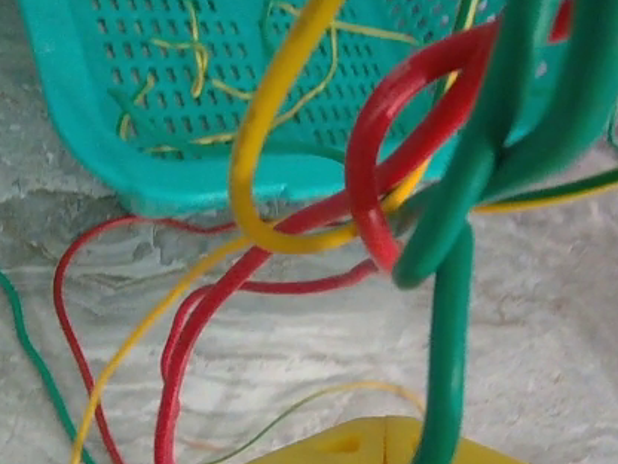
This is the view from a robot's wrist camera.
Work out how far pixel (181, 259) is from the camera's viewpoint.
(A) 0.515 meters (B) 0.280 meters
B
How far away does pixel (129, 205) sit from the point where this was shot?
(A) 0.527 meters (B) 0.073 meters (C) 0.141 meters (D) 0.273 meters
D
From the viewpoint of this shot, is pixel (77, 94) under 0.35 meters away?
(A) Yes (B) No
A
Please report the distance between the lens and pixel (170, 97).
(A) 0.307 meters (B) 0.202 meters
A
